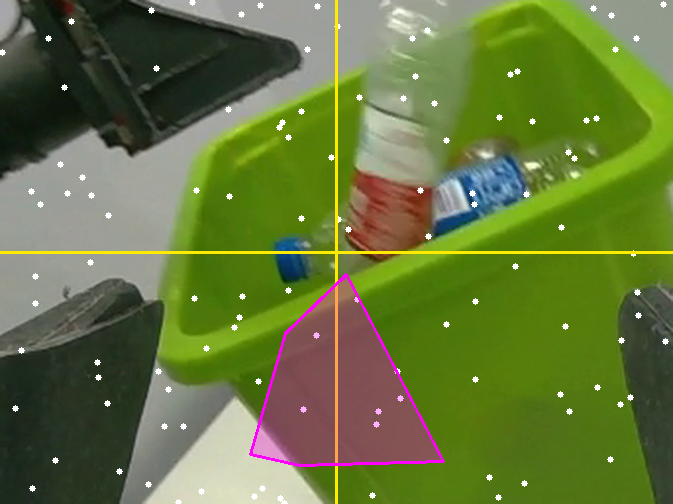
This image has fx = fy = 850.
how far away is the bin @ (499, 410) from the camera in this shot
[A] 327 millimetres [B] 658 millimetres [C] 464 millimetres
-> [C]
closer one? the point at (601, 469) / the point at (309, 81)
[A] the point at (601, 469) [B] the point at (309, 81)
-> [A]
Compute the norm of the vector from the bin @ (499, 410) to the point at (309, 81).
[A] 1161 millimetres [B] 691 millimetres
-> [B]
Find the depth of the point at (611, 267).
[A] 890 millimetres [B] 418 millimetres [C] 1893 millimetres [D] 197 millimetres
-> [B]
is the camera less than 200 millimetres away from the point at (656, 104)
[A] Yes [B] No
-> [B]
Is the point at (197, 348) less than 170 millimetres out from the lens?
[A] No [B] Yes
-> [A]
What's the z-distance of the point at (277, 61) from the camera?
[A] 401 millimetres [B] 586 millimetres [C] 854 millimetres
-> [A]
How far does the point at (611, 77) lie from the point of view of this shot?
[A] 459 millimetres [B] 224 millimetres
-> [A]
